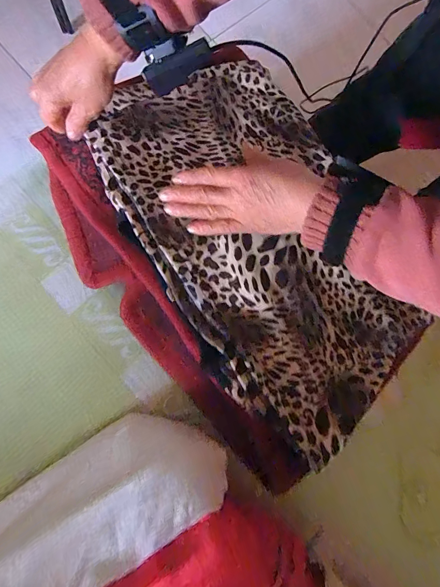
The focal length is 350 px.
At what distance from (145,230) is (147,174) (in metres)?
0.073

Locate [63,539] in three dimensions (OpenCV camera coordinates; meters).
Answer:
(-0.136, 0.211, 0.380)

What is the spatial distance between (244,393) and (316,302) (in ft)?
0.440

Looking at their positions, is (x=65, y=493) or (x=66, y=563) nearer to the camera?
(x=66, y=563)

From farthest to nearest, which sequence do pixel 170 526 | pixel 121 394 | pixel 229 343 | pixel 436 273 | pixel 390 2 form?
1. pixel 390 2
2. pixel 121 394
3. pixel 229 343
4. pixel 170 526
5. pixel 436 273

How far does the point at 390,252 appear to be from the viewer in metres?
0.262

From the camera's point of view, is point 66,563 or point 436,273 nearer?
point 436,273

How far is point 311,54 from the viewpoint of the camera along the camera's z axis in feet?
3.466

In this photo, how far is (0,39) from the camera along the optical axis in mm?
935

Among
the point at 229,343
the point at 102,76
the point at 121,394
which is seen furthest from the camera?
the point at 121,394

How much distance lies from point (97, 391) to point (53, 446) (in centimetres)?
6.8

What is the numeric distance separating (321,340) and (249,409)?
4.53 inches

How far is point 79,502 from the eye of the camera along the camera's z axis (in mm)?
392

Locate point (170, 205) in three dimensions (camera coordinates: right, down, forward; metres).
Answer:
(-0.048, -0.093, 0.355)

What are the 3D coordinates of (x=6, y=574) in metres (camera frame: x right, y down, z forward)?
(-0.182, 0.236, 0.382)

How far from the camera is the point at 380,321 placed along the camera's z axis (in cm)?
43.9

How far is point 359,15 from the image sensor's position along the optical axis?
979mm

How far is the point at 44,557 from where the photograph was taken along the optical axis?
377mm

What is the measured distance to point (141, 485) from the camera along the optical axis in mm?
374

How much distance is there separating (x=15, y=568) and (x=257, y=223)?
37.5 cm

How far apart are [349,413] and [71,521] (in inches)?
11.54

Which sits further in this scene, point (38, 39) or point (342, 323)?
point (38, 39)

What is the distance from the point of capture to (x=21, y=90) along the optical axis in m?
0.938
